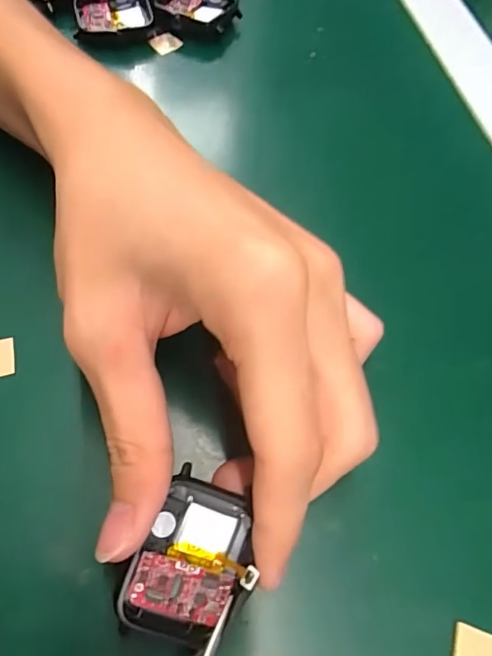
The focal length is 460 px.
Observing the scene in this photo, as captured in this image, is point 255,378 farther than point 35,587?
No

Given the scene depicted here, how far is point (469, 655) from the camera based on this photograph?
14.8 cm

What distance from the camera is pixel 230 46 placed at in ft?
0.880

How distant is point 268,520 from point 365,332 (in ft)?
0.246

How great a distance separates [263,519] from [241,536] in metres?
0.023

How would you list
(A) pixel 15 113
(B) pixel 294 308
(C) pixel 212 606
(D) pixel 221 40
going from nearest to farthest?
(B) pixel 294 308 → (C) pixel 212 606 → (A) pixel 15 113 → (D) pixel 221 40

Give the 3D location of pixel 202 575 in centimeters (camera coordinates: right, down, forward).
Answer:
(-1.3, 7.5, 14.1)

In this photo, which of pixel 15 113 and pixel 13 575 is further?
pixel 15 113

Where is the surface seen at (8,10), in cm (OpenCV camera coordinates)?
(-9.0, -12.0, 16.9)

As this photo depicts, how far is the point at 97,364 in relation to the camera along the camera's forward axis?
130 millimetres

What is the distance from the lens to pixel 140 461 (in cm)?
13.0

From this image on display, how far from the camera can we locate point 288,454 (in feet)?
0.402

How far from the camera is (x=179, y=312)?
0.130 metres

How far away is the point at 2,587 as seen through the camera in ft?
0.473

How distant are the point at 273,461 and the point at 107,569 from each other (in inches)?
2.86

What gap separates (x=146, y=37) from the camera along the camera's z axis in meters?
0.258

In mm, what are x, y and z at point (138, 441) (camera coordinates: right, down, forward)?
(-30, 32, 130)

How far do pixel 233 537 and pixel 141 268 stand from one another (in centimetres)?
8.8

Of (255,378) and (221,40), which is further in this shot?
(221,40)

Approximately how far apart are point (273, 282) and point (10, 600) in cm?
12.9

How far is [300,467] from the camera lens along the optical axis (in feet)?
0.404

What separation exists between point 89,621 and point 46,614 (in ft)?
0.044

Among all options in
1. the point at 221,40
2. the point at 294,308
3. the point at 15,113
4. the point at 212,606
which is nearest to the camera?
the point at 294,308
